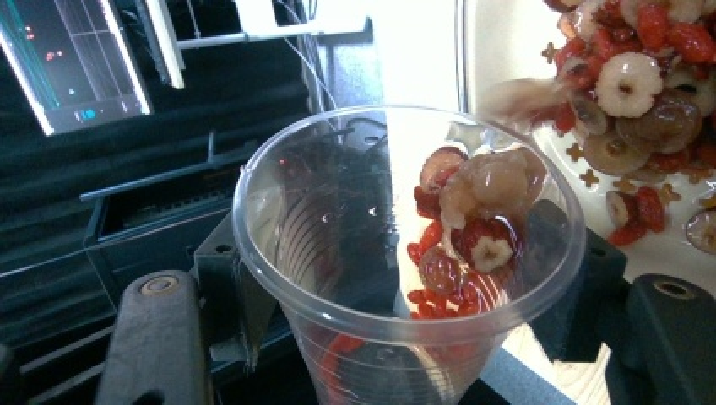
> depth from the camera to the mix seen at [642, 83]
Roughly 8.8 cm from the viewpoint.
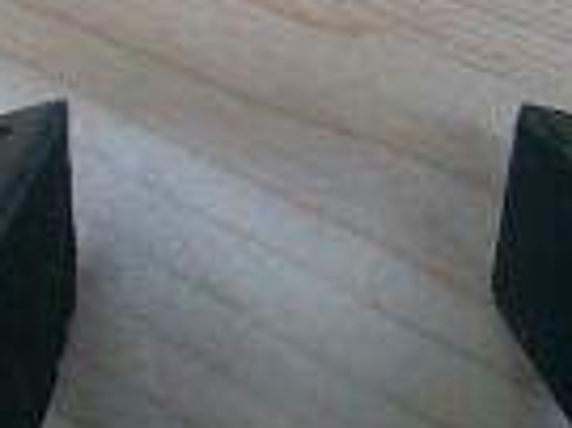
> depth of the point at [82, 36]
Roughly 12.4 cm from the viewpoint.
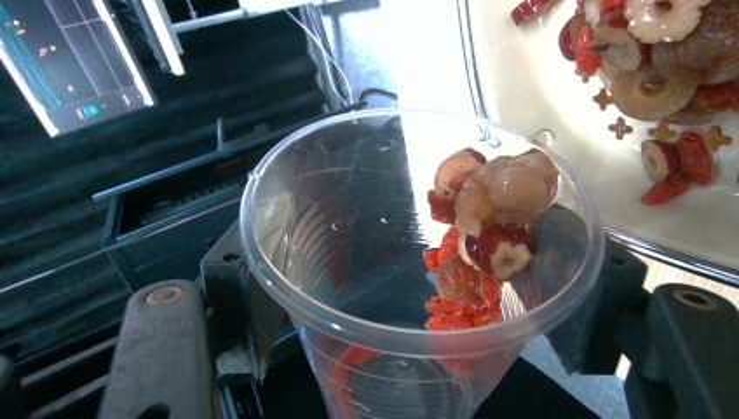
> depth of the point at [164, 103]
Roughly 180.5 cm from the viewpoint.
